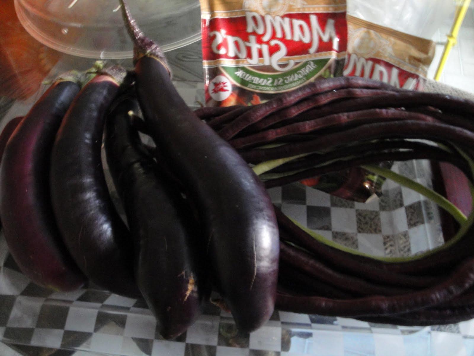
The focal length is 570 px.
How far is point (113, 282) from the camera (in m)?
0.404
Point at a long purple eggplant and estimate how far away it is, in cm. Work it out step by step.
Location: (156, 227)
Edge pixels: (118, 100), (187, 328)
Size in pixels = √((187 − 118)² + (328 − 100)²) = 238 px
Real size ≈ 16.3 cm
Depth = focal length × real size ÷ size in pixels = 570 × 16.3 ÷ 238 = 39.0 cm
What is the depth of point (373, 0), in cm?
57.9
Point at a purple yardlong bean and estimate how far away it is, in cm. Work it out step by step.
Location: (330, 123)
Edge pixels: (229, 141), (435, 118)
Size in pixels = √((435 − 229)² + (141 − 118)²) = 207 px
Real size ≈ 16.9 cm
Depth = focal length × real size ÷ size in pixels = 570 × 16.9 ÷ 207 = 46.5 cm
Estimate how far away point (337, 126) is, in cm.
46.6
